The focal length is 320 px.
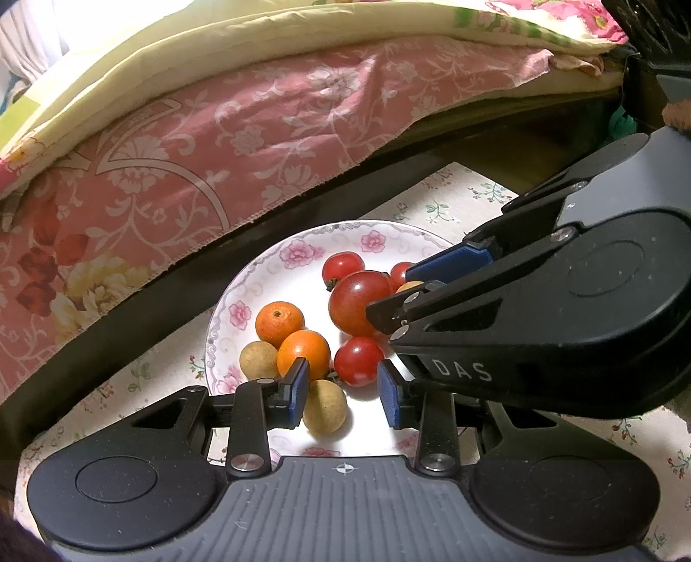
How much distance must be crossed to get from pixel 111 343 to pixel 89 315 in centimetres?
3.3

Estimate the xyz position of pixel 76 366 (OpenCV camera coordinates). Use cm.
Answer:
(-21.2, 6.0, 18.3)

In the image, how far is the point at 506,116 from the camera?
34.4cm

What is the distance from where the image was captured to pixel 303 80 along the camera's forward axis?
0.655 ft

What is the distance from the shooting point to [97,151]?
0.15 metres

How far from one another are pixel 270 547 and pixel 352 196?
25.4 cm

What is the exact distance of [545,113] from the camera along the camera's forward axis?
40.2 centimetres

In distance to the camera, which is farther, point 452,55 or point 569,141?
point 569,141

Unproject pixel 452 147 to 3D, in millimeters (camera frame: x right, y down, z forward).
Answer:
(114, -153, 306)

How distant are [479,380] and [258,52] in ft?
0.81

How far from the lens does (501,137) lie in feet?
1.17

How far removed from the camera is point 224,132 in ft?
0.61

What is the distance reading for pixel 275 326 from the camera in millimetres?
186

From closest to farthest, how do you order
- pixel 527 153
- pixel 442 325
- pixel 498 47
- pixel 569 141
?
pixel 442 325, pixel 498 47, pixel 527 153, pixel 569 141

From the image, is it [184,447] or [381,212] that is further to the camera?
[381,212]

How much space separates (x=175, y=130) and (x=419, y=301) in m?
0.19

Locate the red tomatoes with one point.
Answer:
(361,298)

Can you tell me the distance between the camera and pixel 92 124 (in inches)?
5.47
